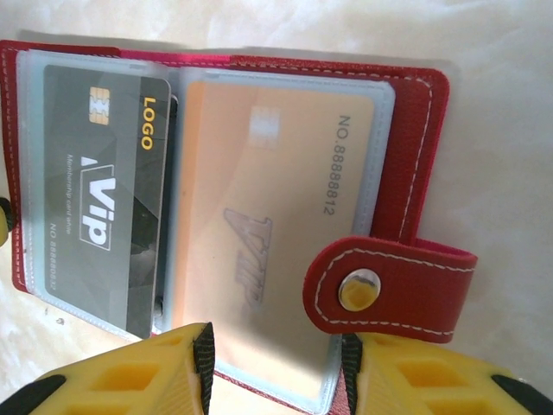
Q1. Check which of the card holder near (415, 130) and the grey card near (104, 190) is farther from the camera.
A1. grey card

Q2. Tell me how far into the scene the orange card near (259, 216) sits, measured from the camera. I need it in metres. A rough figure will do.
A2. 0.09

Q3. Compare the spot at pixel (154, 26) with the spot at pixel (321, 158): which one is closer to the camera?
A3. spot at pixel (321, 158)

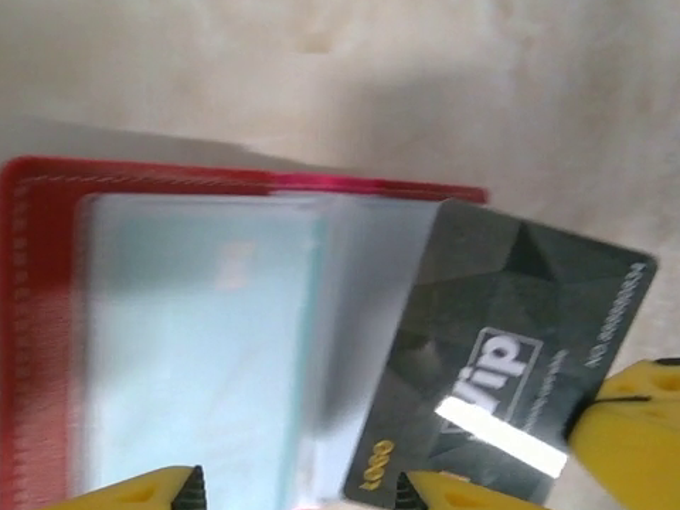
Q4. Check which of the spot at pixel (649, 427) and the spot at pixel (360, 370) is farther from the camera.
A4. spot at pixel (360, 370)

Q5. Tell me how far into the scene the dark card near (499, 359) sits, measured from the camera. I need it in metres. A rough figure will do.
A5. 0.14

